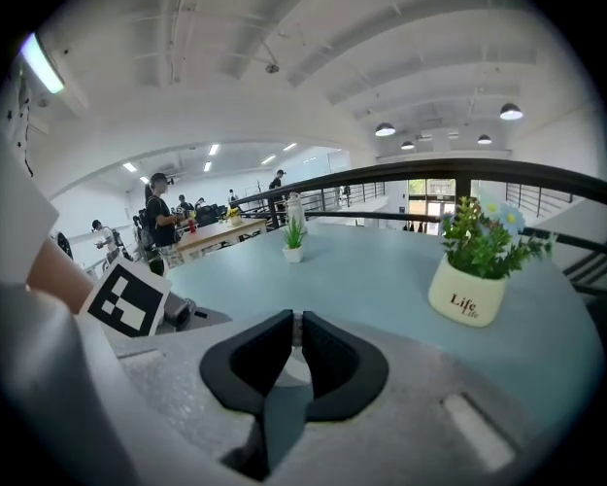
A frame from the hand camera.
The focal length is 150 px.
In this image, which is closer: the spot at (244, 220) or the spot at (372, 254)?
the spot at (372, 254)
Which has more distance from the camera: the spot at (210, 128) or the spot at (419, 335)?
the spot at (210, 128)
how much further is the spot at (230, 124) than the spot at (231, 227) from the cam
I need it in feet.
3 ft
